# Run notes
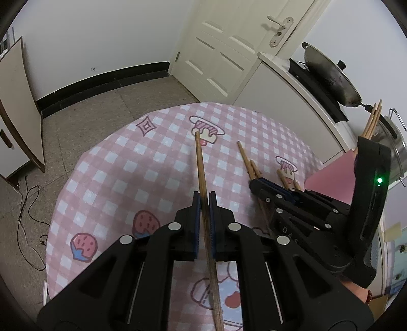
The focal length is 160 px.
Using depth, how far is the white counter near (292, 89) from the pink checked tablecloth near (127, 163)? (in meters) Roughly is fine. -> 0.47
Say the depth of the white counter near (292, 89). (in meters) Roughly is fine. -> 0.39
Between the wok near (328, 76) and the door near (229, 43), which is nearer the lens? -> wok
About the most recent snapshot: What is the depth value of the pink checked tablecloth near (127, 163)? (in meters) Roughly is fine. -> 0.15
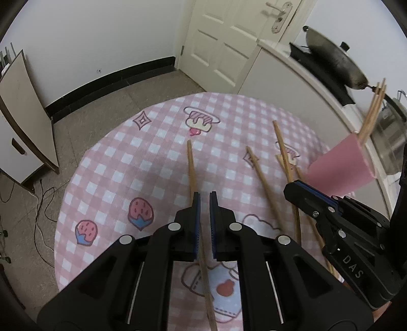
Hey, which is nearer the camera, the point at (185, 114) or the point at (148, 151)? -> point at (148, 151)
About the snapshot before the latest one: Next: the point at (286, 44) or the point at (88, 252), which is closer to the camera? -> point at (88, 252)
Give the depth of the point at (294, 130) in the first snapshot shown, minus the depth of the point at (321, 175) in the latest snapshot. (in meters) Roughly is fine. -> 0.25
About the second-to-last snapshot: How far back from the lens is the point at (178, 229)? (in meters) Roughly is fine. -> 0.08
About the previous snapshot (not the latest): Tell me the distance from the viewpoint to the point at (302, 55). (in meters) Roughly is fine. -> 0.63
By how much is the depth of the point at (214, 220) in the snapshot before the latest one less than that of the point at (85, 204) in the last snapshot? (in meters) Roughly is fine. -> 0.04
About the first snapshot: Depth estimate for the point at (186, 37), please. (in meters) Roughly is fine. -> 1.12
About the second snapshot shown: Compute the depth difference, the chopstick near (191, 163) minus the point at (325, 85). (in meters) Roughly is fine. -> -0.16
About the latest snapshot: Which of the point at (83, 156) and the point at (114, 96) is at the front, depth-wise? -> point at (83, 156)
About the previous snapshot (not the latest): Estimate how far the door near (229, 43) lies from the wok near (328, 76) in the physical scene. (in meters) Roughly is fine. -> 0.81
